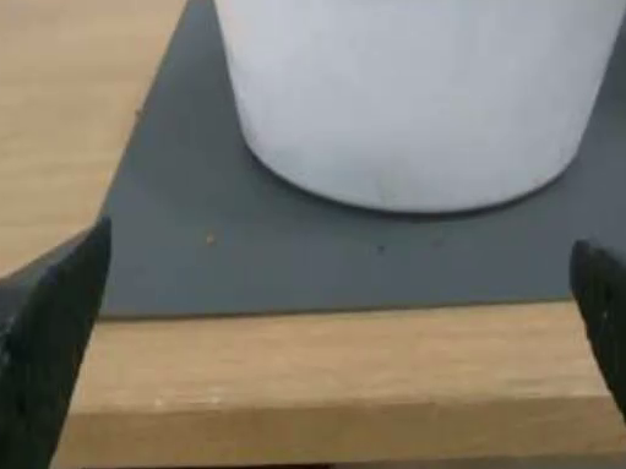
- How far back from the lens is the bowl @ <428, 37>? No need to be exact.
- approximately 0.23 m
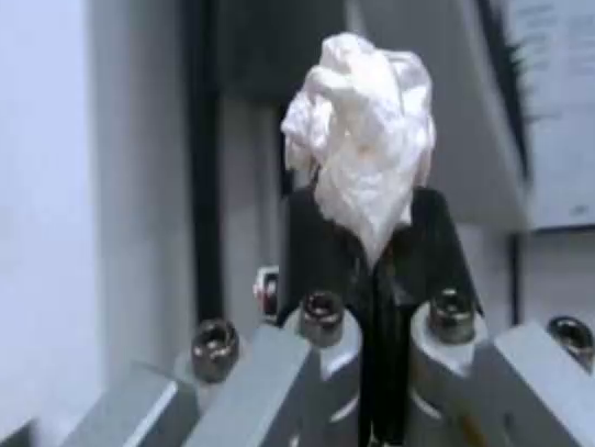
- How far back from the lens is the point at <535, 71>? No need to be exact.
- approximately 2.50 m
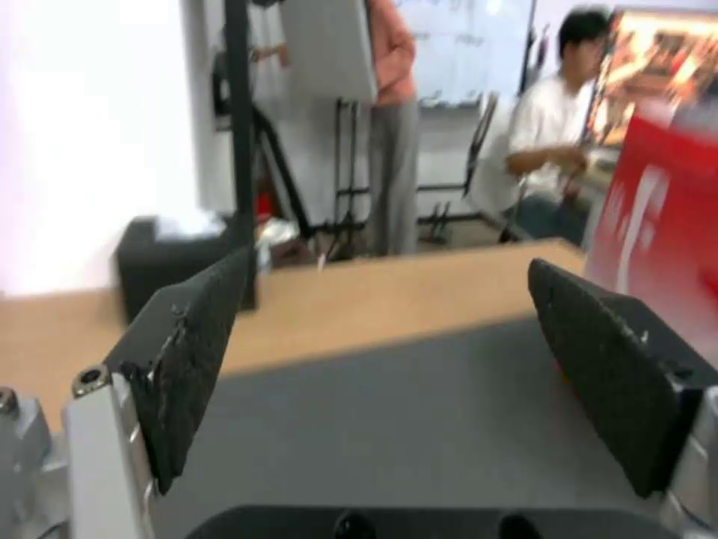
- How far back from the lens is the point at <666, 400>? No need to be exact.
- approximately 0.07 m
